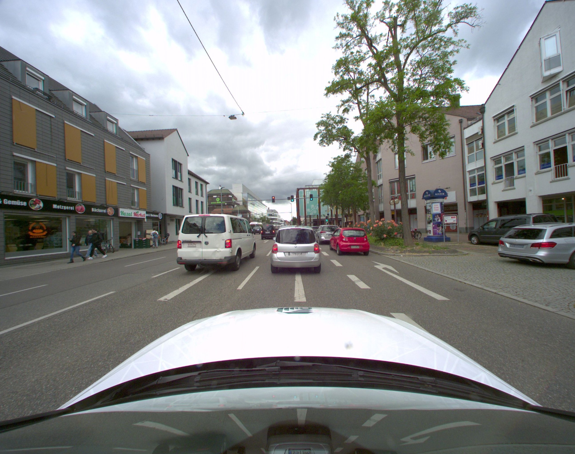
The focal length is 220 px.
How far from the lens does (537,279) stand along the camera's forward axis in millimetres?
5745

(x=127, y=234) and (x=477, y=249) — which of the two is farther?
(x=127, y=234)

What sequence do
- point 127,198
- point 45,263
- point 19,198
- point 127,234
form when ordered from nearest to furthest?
1. point 19,198
2. point 45,263
3. point 127,198
4. point 127,234

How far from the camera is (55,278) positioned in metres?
7.60

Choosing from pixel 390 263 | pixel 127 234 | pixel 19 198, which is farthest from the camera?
pixel 127 234

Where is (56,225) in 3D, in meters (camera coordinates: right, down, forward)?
(-22.05, 0.00, 20.19)

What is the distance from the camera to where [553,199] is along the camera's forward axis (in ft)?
62.0

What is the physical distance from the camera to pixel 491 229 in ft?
43.1

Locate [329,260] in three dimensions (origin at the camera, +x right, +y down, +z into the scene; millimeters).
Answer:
(1666, 1505, 9328)

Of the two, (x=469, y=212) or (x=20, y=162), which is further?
(x=469, y=212)

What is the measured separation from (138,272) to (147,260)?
3961 millimetres

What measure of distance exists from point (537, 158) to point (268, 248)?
66.7ft

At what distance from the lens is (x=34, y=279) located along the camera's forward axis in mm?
7460

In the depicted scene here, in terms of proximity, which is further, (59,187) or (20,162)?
(59,187)

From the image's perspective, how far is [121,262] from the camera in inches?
433

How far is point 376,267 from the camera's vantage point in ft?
25.6

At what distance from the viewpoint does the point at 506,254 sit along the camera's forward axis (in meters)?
8.28

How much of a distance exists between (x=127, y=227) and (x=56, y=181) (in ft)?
34.0

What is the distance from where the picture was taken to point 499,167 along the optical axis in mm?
18969

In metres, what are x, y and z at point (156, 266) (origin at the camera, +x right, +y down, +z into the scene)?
(-5.57, 1.64, 8.89)

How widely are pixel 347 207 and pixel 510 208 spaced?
54.7ft

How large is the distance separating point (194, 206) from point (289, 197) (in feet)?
52.5

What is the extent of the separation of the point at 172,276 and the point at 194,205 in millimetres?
32054
